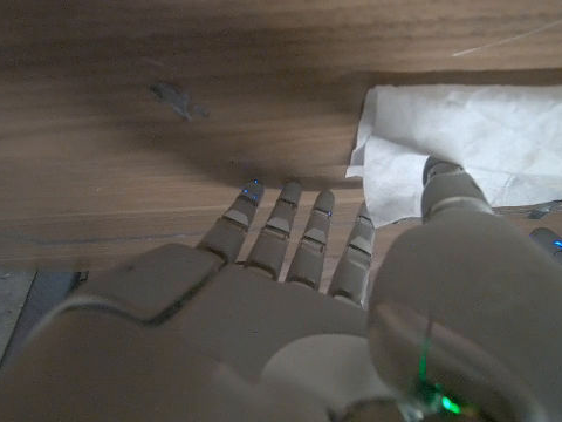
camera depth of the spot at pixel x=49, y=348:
2 inches
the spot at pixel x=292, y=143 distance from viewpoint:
4 inches
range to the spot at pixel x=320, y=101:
3 inches
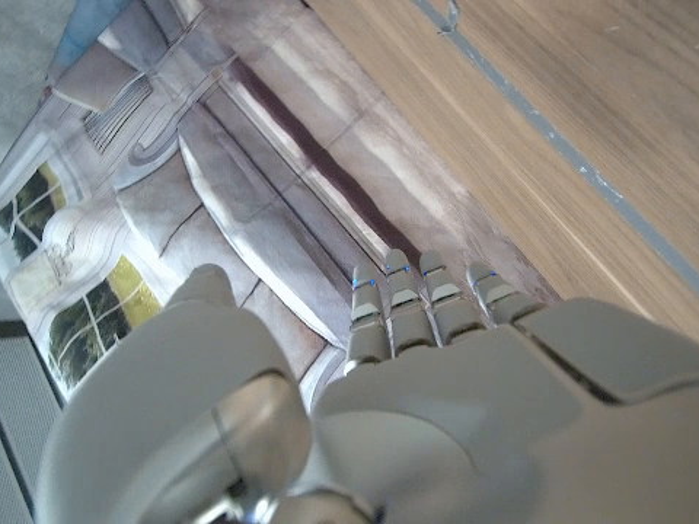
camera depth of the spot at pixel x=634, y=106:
7 inches
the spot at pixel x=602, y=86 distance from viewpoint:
7 inches
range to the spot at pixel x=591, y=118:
8 inches
